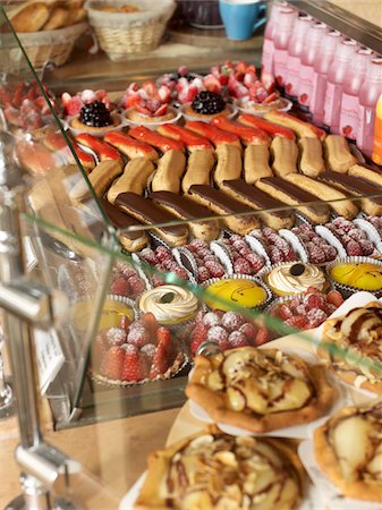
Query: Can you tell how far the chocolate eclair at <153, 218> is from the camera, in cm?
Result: 161.8 cm
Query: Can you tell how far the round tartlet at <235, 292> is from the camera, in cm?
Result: 145.3 cm
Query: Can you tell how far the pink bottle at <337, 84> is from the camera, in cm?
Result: 197.1 cm
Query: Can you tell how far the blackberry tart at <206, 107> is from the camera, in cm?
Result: 203.6 cm
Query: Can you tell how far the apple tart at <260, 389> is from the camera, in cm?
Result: 122.8 cm
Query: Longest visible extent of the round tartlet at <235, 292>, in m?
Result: 0.070 m
